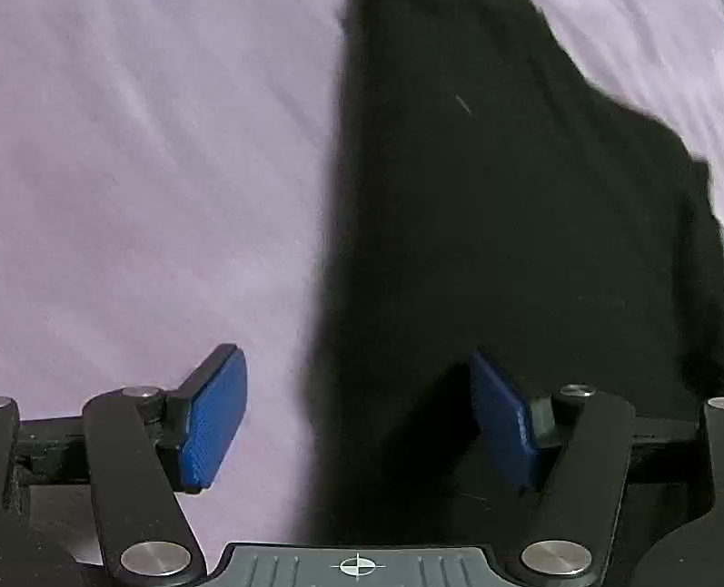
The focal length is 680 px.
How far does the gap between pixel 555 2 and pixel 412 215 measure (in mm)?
273

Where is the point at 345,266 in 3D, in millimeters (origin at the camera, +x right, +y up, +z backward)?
(-5, 8, -213)

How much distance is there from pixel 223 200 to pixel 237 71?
0.054 meters

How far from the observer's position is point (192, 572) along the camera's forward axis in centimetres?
6.5

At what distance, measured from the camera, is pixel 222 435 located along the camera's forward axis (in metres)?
0.120

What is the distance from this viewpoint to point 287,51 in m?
0.237

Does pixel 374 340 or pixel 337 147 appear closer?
pixel 374 340

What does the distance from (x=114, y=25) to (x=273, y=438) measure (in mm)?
137

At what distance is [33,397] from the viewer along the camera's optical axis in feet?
0.465

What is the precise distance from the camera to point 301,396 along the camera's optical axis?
183mm

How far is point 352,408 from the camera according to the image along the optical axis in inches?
7.06

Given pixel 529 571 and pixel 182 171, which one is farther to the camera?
pixel 182 171

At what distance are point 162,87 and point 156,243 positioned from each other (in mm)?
55

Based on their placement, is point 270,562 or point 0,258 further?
point 0,258

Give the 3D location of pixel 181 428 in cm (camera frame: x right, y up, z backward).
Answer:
(-2.8, -2.2, -10.2)

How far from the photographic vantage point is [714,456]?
3.15 inches

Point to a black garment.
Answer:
[499, 180]

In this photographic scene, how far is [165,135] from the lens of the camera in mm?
192
